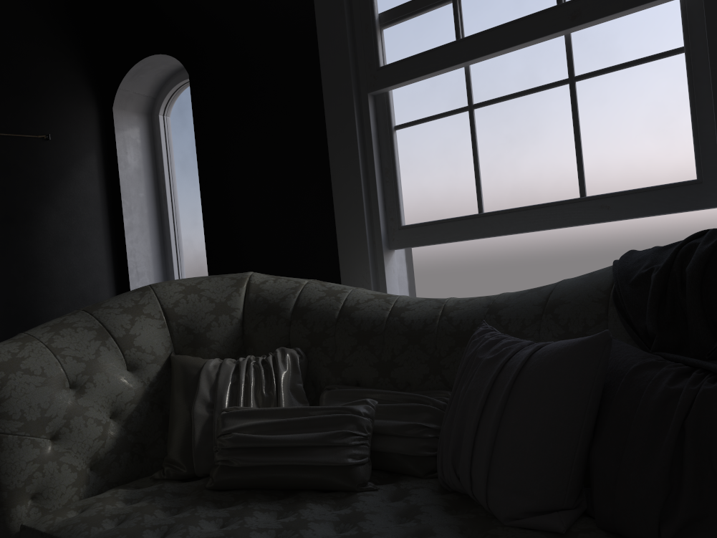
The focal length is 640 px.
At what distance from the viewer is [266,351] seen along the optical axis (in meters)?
2.46

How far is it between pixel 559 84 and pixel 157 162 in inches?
120

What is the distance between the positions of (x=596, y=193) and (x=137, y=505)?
191 centimetres

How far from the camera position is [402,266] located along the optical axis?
3.26 metres

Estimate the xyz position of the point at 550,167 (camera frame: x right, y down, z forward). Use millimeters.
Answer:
(752, -398, 2498)

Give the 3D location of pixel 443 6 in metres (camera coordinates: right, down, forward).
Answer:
(0.36, -1.10, 2.70)

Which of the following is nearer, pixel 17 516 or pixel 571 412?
pixel 571 412

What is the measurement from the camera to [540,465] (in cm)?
144

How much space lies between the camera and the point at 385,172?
2.94 metres

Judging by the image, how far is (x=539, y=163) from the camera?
252 centimetres

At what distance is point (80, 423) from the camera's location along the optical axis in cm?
211

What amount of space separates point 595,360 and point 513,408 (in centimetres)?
22

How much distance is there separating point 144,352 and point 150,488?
0.53 m

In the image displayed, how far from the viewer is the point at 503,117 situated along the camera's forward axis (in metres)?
2.61

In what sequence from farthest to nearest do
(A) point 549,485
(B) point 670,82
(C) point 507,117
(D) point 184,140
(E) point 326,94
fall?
(D) point 184,140
(E) point 326,94
(C) point 507,117
(B) point 670,82
(A) point 549,485

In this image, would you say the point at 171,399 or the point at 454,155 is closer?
the point at 171,399

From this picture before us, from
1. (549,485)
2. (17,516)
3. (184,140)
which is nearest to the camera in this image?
(549,485)

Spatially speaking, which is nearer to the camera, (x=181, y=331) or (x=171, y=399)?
(x=171, y=399)

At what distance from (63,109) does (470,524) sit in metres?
3.83

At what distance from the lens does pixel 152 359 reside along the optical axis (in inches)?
92.9

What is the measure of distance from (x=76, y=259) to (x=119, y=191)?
0.55 metres

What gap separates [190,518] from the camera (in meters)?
1.70

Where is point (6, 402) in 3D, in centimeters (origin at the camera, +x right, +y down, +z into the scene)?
(-110, 42, 198)
